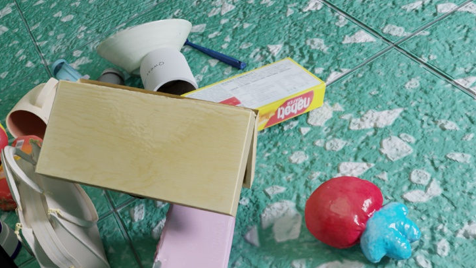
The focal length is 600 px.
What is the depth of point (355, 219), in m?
0.67
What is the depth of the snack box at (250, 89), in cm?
88.0
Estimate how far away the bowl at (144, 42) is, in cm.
107.5
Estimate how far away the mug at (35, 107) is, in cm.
107.5
